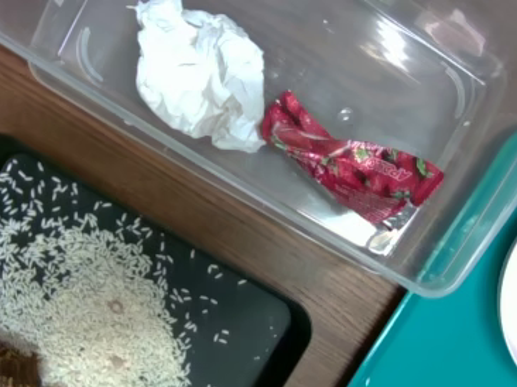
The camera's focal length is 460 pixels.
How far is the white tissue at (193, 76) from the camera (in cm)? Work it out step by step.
Physical size ≈ 8.3 cm
Endpoints: (137, 76), (262, 76)
Size in the image = 262 - 137 = 125 px
Distance from the camera = focal length × physical size / size in the image = 460 × 8.3 / 125 = 30.5 cm
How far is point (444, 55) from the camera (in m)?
0.351
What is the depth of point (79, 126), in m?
0.341
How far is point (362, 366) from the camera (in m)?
0.365
